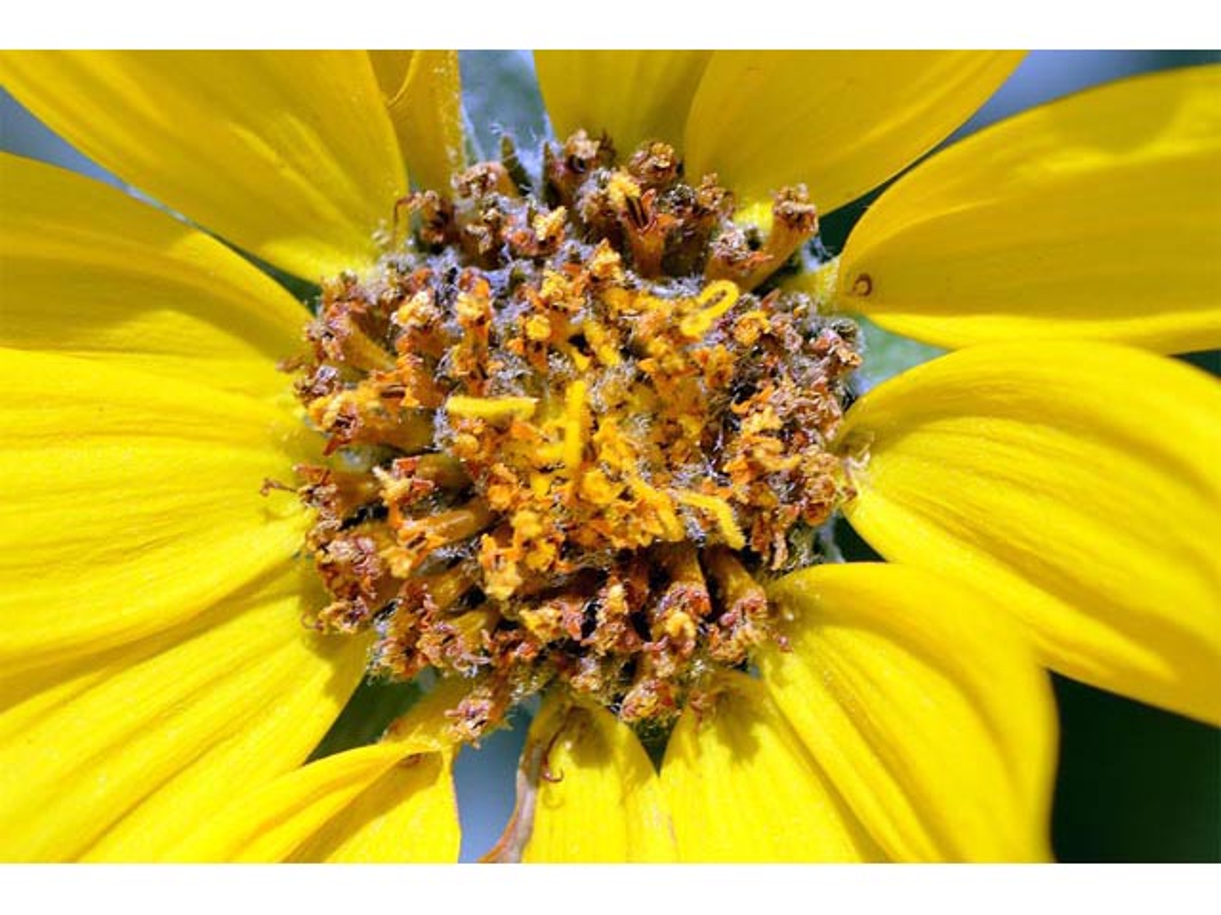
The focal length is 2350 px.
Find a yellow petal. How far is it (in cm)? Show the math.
Position in the image: (832, 117)
Edge pixels: (687, 140), (1012, 71)
Apparent size = √((1012 − 687)² + (140 − 71)²) = 332 px
Actual size ≈ 1.2 cm
Depth = focal length × actual size / apparent size = 2350 × 1.2 / 332 = 8.5 cm
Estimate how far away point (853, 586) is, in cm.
8.4
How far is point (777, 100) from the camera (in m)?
0.086
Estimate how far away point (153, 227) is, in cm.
8.8
